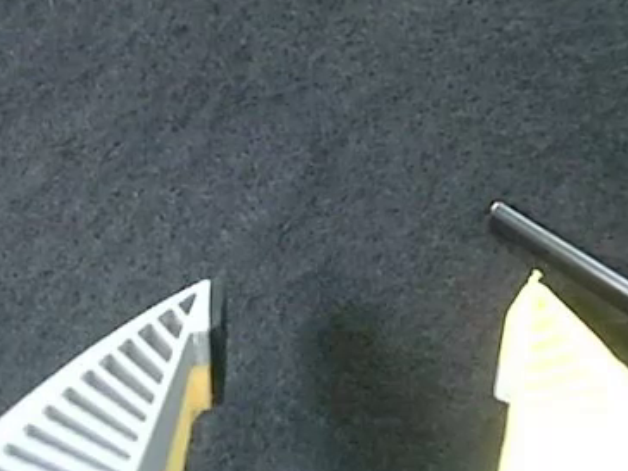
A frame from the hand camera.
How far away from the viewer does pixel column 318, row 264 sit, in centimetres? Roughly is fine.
Pixel column 318, row 264 sits about 14 cm away.
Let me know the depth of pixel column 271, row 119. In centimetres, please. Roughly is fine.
It's about 14 cm away.
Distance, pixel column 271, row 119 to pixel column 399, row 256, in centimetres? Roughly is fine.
Close to 3 cm.
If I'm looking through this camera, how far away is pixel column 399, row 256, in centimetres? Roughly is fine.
14 cm from the camera.
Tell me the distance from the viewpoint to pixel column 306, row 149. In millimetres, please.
I'd say 139 mm.
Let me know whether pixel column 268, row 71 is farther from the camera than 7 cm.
yes
